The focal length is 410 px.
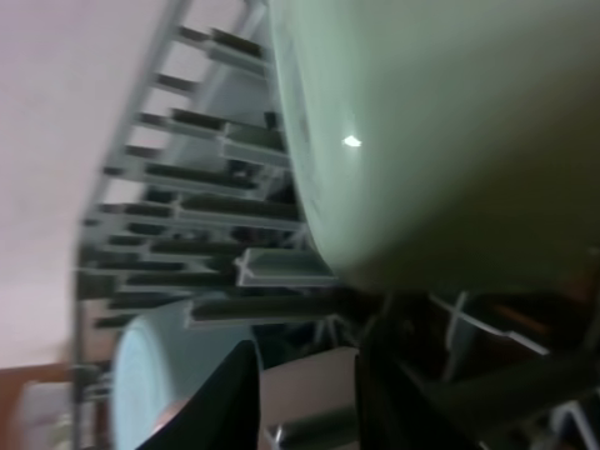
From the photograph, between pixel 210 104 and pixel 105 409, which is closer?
pixel 210 104

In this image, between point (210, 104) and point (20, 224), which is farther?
point (20, 224)

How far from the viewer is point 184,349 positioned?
0.196 metres

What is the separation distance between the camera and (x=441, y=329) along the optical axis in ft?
0.529

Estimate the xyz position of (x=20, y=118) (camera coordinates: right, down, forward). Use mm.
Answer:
(-295, -113, 425)

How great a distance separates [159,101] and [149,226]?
13.9cm

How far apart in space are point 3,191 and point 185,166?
0.346 meters

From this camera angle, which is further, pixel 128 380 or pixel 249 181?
pixel 249 181

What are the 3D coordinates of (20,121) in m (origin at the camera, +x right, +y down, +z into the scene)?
(-0.299, -0.110, 0.429)

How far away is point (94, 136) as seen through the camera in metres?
0.473

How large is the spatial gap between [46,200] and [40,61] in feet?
0.792

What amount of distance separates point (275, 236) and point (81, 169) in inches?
14.78

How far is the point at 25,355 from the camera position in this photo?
1.139m

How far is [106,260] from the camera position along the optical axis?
0.425 meters

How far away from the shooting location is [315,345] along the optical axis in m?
0.220

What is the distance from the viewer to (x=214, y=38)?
0.571ft

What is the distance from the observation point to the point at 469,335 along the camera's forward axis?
15.1 cm

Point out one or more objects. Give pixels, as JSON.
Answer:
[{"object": "mint bowl", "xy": [491, 125]}]
